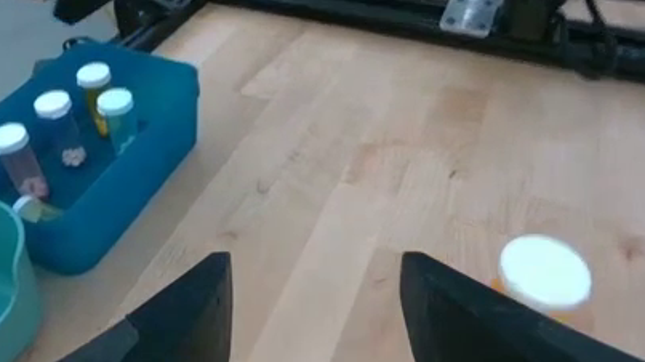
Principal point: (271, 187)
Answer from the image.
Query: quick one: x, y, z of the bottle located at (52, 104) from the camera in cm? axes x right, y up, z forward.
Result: -16.6, 6.3, 39.2
